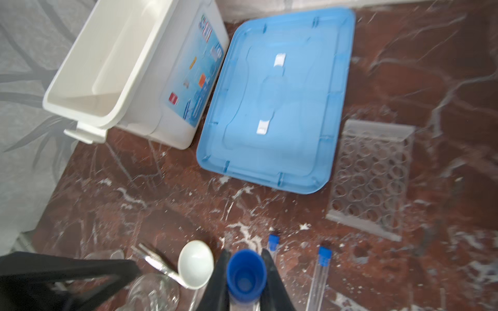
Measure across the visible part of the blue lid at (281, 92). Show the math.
Actual size: about 25.2 cm
Edges: (218, 80), (343, 105)
Size in the image = sqrt((343 - 218)^2 + (105 - 80)^2) = 127 px
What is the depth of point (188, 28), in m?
0.296
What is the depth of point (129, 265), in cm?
12.7
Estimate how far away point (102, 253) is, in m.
0.393
